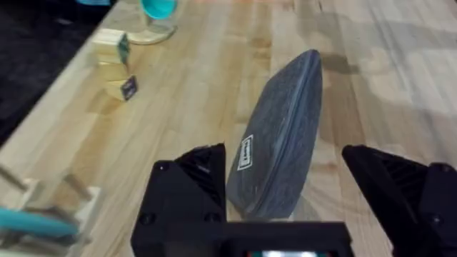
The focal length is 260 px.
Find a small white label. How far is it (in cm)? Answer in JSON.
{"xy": [245, 161], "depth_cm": 27.6}
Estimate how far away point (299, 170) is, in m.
0.26
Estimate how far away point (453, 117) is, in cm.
39.8
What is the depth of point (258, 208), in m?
0.26
